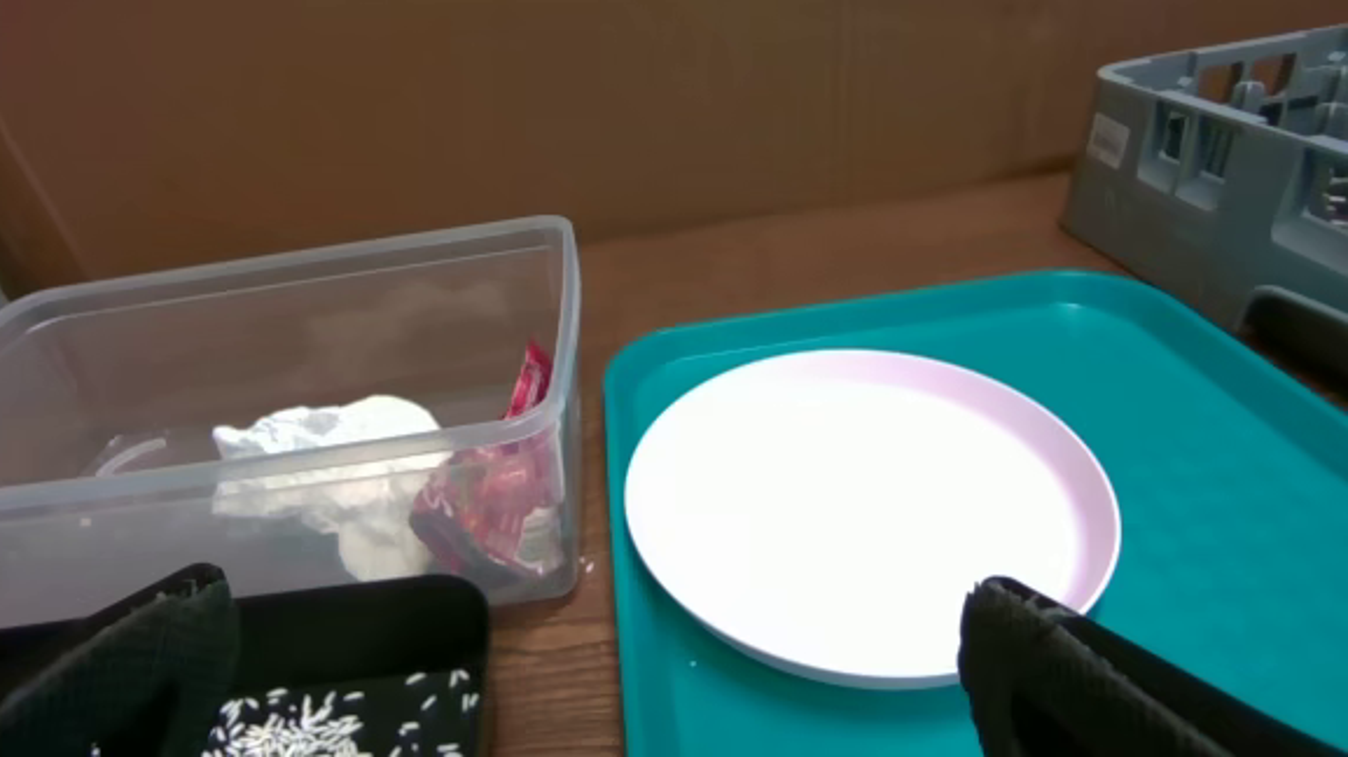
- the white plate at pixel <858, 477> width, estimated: 0.18 metres
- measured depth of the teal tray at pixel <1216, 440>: 0.32 metres
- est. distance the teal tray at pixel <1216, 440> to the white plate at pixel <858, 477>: 0.15 metres
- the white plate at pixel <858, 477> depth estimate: 0.33 metres
